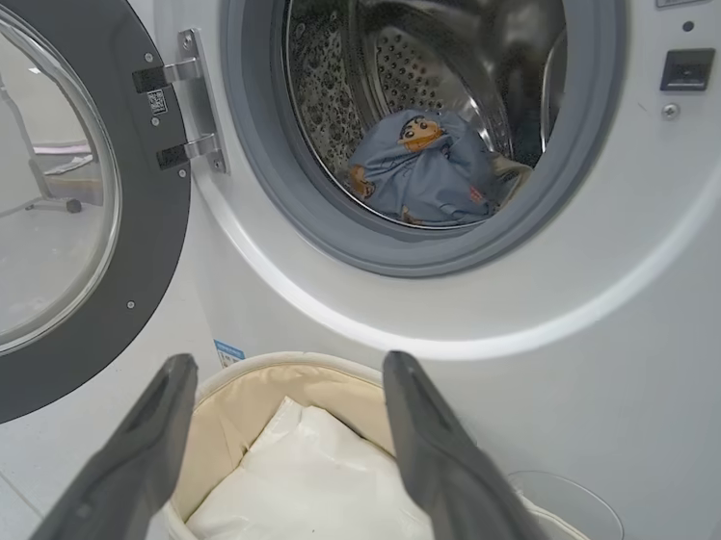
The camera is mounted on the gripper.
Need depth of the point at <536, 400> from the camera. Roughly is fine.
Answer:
The depth is 41cm.
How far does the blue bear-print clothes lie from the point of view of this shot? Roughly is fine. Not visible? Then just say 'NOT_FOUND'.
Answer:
It's about 50cm away.
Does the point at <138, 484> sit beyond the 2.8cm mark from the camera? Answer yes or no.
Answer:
Yes.
